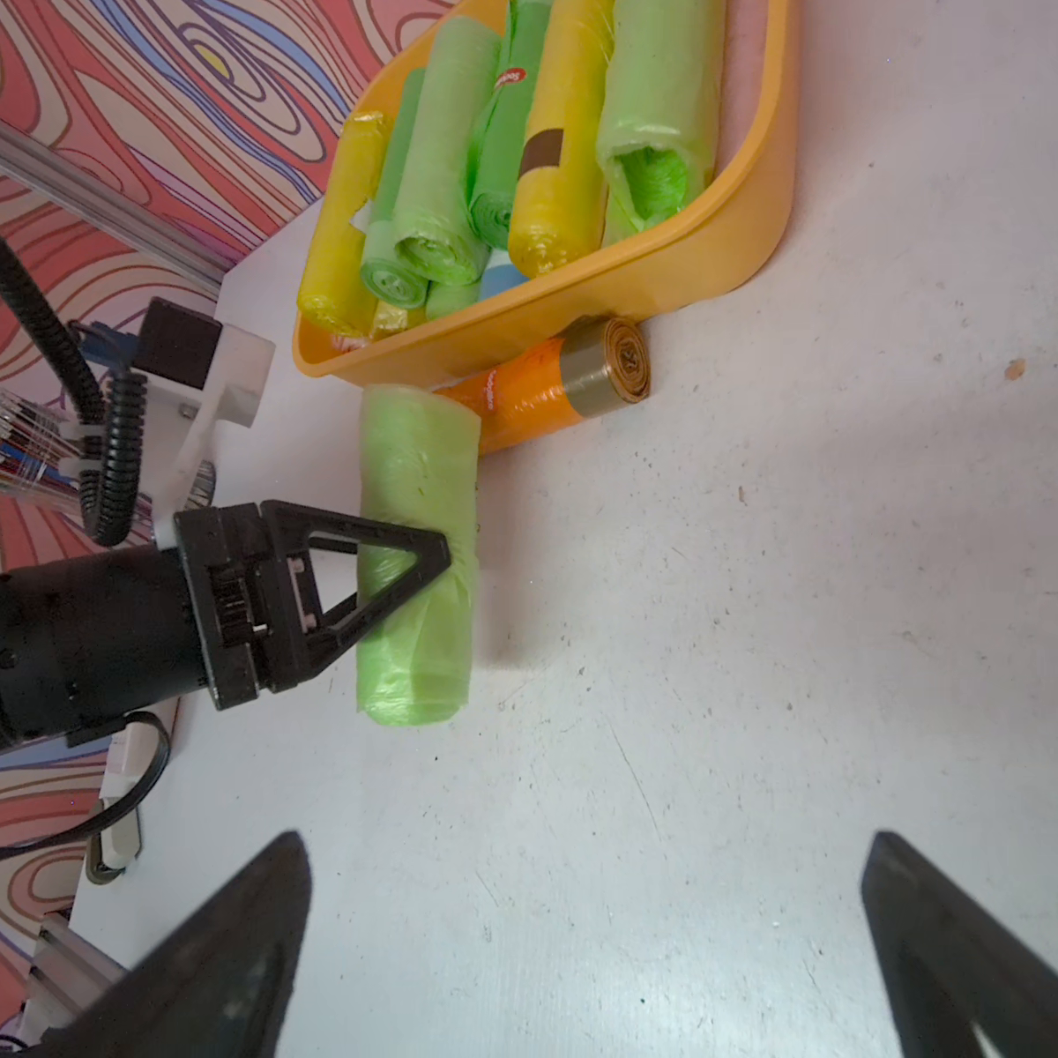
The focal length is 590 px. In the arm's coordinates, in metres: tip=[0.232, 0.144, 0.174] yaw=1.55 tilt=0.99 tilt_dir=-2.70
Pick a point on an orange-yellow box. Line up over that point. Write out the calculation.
Orange-yellow box: pixel (684, 247)
Where the gripper would land: (838, 822)
Offset right in the image ≈ -0.016 m
Offset up in the image ≈ 0.215 m
Image right, in the arm's axes = (cos(yaw), sin(yaw)) = (cos(1.55), sin(1.55)) = (0.021, 1.000)
Image up, in the arm's axes = (-sin(yaw), cos(yaw)) = (-1.000, 0.021)
Move = offset right · image right + offset up · image up = -0.016 · (0.021, 1.000) + 0.215 · (-1.000, 0.021) = (-0.215, -0.011) m
Goal = tip + move = (0.232, 0.144) + (-0.215, -0.011) = (0.017, 0.133) m
Length of the move = √((-0.215)² + (-0.011)²) = 0.215 m
Lined up to begin with (within 0.02 m)? 0.215 ≥ 0.02, so no
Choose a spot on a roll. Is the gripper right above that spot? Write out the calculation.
Roll: pixel (419, 655)
Where the gripper would land: (838, 822)
Offset right in the image ≈ -0.157 m
Offset up in the image ≈ 0.063 m
Image right, in the arm's axes = (cos(yaw), sin(yaw)) = (cos(1.55), sin(1.55)) = (0.021, 1.000)
Image up, in the arm's axes = (-sin(yaw), cos(yaw)) = (-1.000, 0.021)
Move = offset right · image right + offset up · image up = -0.157 · (0.021, 1.000) + 0.063 · (-1.000, 0.021) = (-0.066, -0.156) m
Goal = tip + move = (0.232, 0.144) + (-0.066, -0.156) = (0.166, -0.012) m
Length of the move = √((-0.066)² + (-0.156)²) = 0.169 m
Lined up (within 0.02 m)? 0.169 ≥ 0.02, so no
